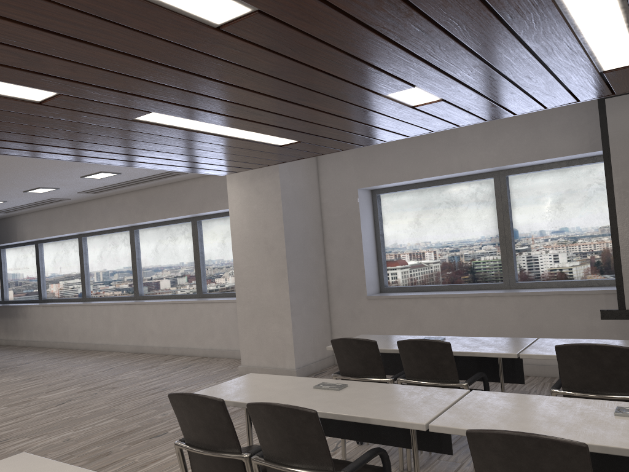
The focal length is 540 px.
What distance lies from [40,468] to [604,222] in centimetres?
578

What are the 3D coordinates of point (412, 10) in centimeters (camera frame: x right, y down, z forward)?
(38, -88, 212)

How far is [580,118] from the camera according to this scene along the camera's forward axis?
5.67 metres

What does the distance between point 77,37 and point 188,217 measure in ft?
24.6

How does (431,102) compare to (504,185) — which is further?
(504,185)

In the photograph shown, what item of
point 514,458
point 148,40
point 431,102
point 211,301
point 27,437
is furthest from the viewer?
point 211,301

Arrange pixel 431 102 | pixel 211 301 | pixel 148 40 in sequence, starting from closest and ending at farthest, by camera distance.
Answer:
pixel 148 40, pixel 431 102, pixel 211 301

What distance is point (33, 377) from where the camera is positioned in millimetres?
8397

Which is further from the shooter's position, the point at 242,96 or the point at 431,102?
the point at 431,102

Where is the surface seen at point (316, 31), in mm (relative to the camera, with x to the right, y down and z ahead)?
(6, -843, 2245)

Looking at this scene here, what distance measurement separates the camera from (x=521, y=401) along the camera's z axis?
2.56 metres

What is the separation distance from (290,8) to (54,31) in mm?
888

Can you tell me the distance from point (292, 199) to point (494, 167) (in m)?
2.49

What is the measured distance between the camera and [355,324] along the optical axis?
7281 mm

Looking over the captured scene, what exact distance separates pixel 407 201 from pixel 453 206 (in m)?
0.64

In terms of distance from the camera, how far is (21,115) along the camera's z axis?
3083 millimetres

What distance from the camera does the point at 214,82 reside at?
278 centimetres

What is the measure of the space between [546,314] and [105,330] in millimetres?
8027

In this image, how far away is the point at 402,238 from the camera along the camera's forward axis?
7.32 metres

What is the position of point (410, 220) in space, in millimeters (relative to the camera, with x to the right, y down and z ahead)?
(1272, -212, 7253)

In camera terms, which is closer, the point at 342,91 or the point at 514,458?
the point at 514,458

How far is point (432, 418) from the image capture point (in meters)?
2.41

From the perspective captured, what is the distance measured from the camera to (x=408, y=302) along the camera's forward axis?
22.4 ft
